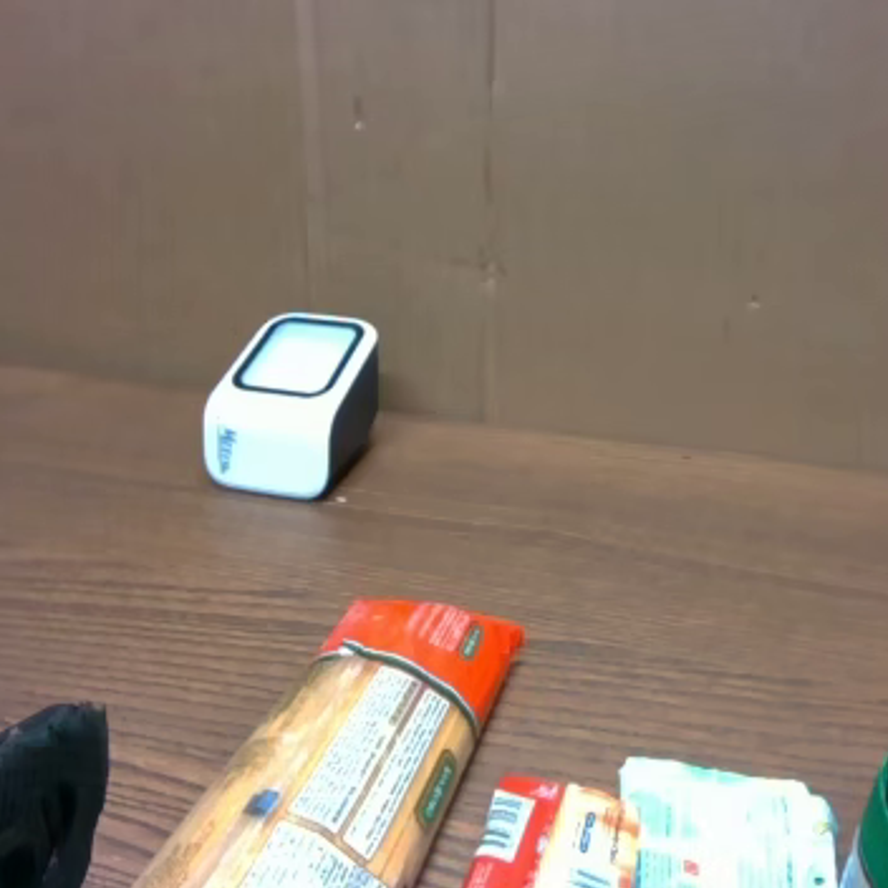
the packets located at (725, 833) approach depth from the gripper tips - 0.125 metres
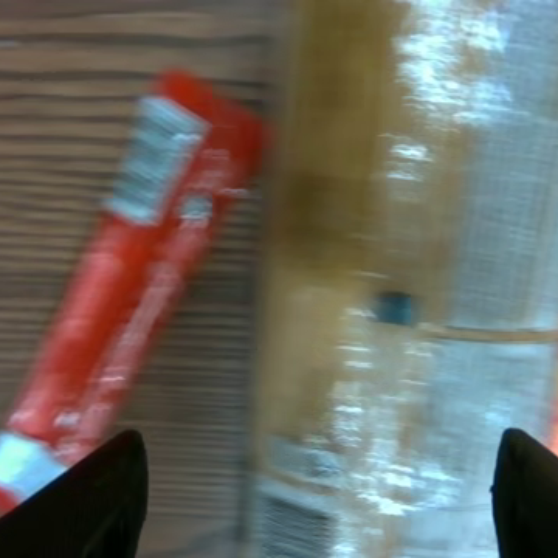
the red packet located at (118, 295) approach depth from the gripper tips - 0.066 metres
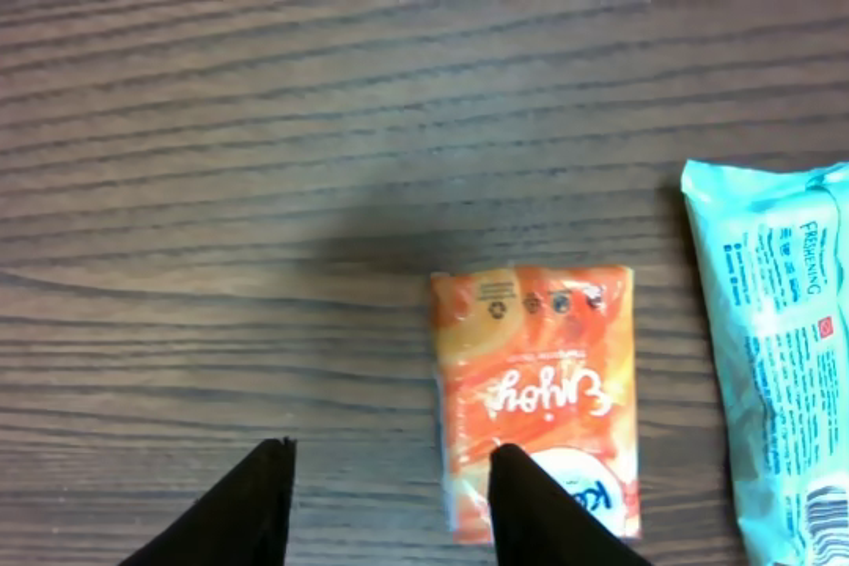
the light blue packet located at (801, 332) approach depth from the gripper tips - 0.044 metres
